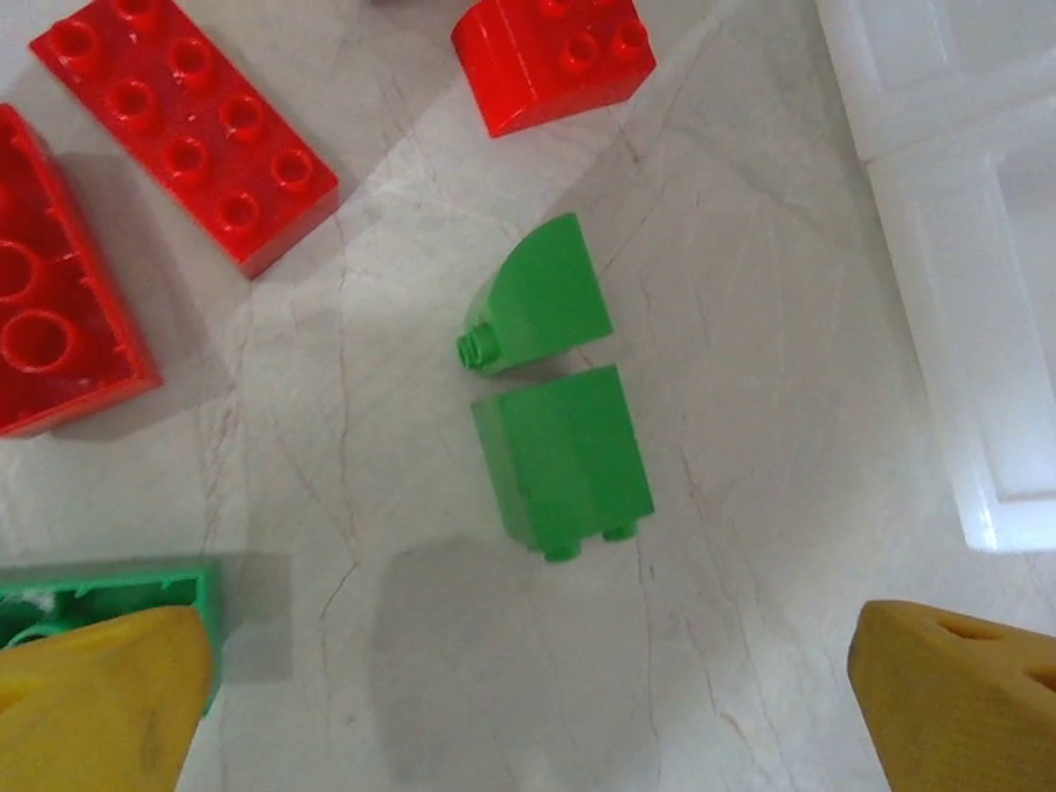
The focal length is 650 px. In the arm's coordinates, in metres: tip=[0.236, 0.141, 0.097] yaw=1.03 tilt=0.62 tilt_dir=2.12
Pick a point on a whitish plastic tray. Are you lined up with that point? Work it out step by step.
Whitish plastic tray: pixel (966, 198)
Spot straight below the gripper: (429, 553)
Offset right in the image ≈ 0.139 m
Offset up in the image ≈ 0.095 m
Image right, in the arm's axes = (cos(yaw), sin(yaw)) = (cos(1.03), sin(1.03)) = (0.515, 0.857)
Image up, in the arm's axes = (-sin(yaw), cos(yaw)) = (-0.857, 0.515)
Move = offset right × image right + offset up × image up = 0.139 × (0.515, 0.857) + 0.095 × (-0.857, 0.515) = (-0.010, 0.168) m
Goal = tip + move = (0.236, 0.141) + (-0.010, 0.168) = (0.226, 0.309) m
Length of the move = √((-0.010)² + 0.168²) = 0.168 m
Lined up (within 0.02 m)? 0.168 ≥ 0.02, so no
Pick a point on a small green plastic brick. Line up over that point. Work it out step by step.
Small green plastic brick: pixel (540, 306)
Spot straight below the gripper: (429, 553)
Offset right in the image ≈ 0.021 m
Offset up in the image ≈ 0.062 m
Image right, in the arm's axes = (cos(yaw), sin(yaw)) = (cos(1.03), sin(1.03)) = (0.515, 0.857)
Image up, in the arm's axes = (-sin(yaw), cos(yaw)) = (-0.857, 0.515)
Move = offset right × image right + offset up × image up = 0.021 × (0.515, 0.857) + 0.062 × (-0.857, 0.515) = (-0.042, 0.050) m
Goal = tip + move = (0.236, 0.141) + (-0.042, 0.050) = (0.194, 0.191) m
Length of the move = √((-0.042)² + 0.050²) = 0.065 m
Lined up before moving (within 0.02 m)? 0.065 ≥ 0.02, so no
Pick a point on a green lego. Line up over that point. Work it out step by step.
Green lego: pixel (45, 603)
Spot straight below the gripper: (429, 553)
Offset right in the image ≈ -0.084 m
Offset up in the image ≈ -0.005 m
Image right, in the arm's axes = (cos(yaw), sin(yaw)) = (cos(1.03), sin(1.03)) = (0.515, 0.857)
Image up, in the arm's axes = (-sin(yaw), cos(yaw)) = (-0.857, 0.515)
Move = offset right × image right + offset up × image up = -0.084 × (0.515, 0.857) + (-0.005) × (-0.857, 0.515) = (-0.039, -0.075) m
Goal = tip + move = (0.236, 0.141) + (-0.039, -0.075) = (0.197, 0.066) m
Length of the move = √((-0.039)² + (-0.075)²) = 0.085 m
Lined up before moving (within 0.02 m)? 0.085 ≥ 0.02, so no
